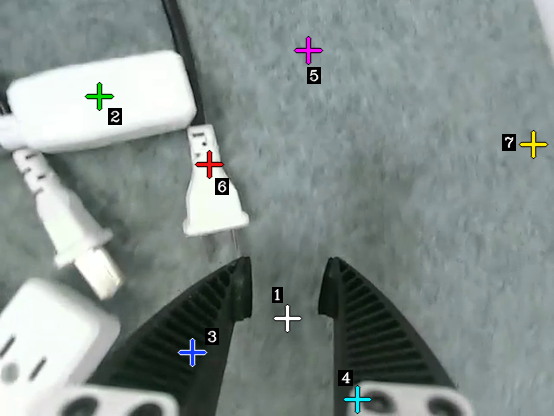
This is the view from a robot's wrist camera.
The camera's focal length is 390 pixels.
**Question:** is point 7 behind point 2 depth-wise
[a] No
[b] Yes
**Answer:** b

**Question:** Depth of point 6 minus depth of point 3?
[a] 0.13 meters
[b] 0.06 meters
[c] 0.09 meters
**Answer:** b

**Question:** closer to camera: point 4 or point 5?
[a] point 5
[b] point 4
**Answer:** b

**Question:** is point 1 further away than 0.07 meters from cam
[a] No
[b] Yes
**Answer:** b

